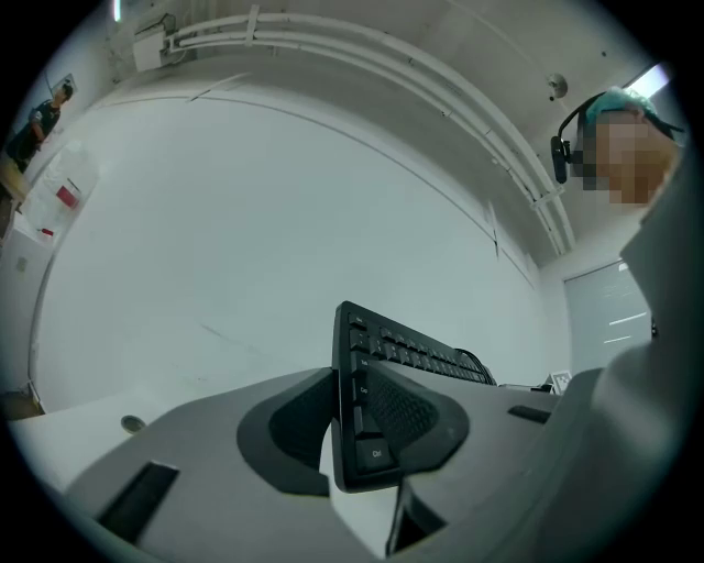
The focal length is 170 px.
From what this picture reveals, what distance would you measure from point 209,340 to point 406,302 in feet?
2.086

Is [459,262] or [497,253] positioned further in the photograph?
[497,253]

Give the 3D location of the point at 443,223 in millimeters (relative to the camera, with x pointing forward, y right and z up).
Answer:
(848, 518, 332)

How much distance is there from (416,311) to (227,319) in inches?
24.44

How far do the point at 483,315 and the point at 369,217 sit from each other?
798 millimetres

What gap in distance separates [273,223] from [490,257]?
52.00 inches

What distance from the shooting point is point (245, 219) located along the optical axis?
477mm

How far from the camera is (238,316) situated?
0.395 m

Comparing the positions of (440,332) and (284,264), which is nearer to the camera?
(284,264)

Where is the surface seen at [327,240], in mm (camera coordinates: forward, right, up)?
(556, -88, 144)

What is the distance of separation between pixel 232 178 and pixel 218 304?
1.586ft

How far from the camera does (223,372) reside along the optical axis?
338 mm

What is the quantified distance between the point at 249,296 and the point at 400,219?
67.9 centimetres

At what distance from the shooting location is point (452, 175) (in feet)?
4.054

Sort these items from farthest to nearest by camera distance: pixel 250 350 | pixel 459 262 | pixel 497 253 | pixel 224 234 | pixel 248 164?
pixel 497 253 > pixel 459 262 > pixel 248 164 > pixel 224 234 > pixel 250 350

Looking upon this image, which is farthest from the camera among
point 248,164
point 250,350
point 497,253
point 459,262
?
point 497,253

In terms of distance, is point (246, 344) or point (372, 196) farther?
point (372, 196)

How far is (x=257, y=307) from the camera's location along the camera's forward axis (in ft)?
1.383

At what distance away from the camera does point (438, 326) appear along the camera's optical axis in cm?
62.2

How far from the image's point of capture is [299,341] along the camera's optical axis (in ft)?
1.426

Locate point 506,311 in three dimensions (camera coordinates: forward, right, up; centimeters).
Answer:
(89.1, 105.5, -20.5)

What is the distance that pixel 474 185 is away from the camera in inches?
54.24

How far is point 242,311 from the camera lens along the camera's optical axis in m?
0.404
